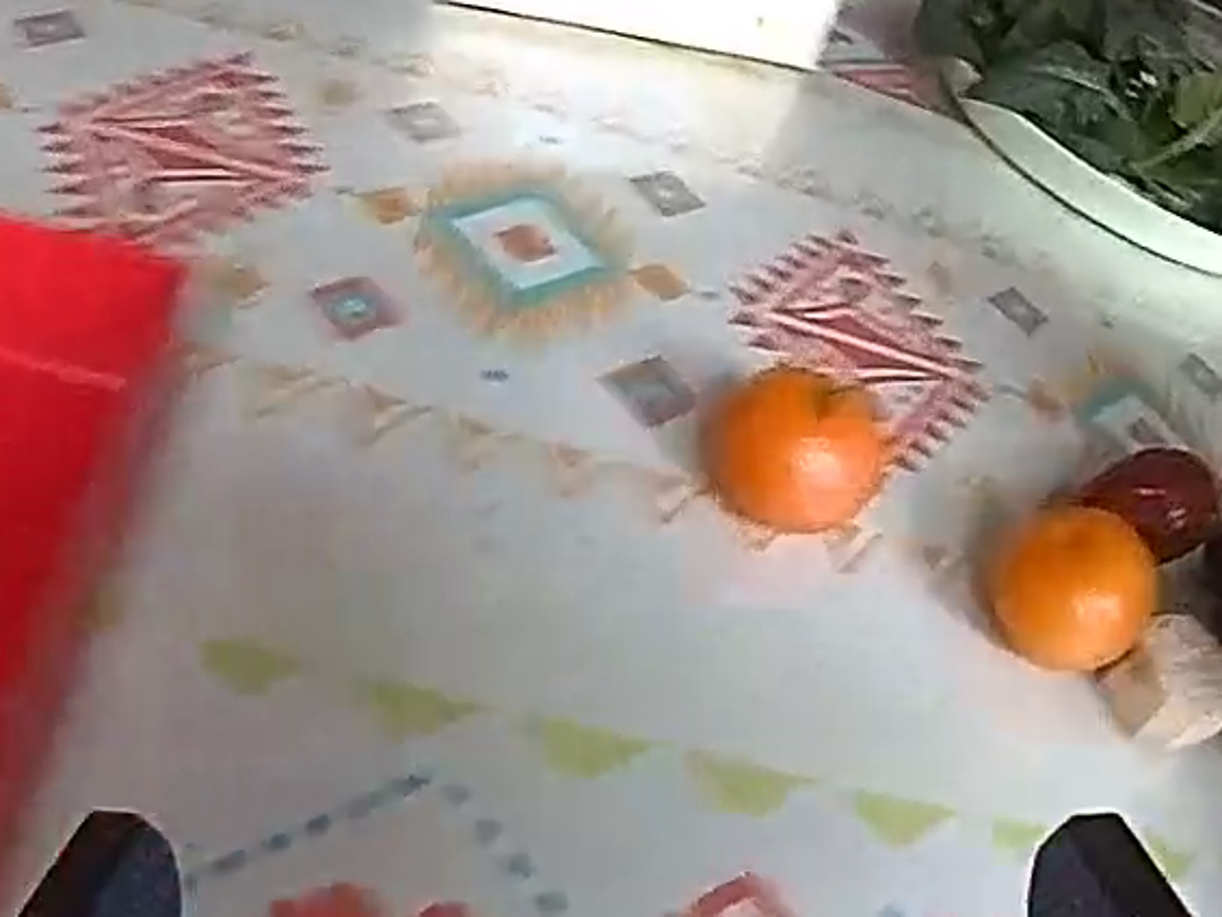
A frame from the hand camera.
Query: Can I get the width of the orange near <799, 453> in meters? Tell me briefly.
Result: 0.038 metres or so.
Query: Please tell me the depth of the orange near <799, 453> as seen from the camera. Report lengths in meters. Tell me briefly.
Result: The depth is 0.270 metres.
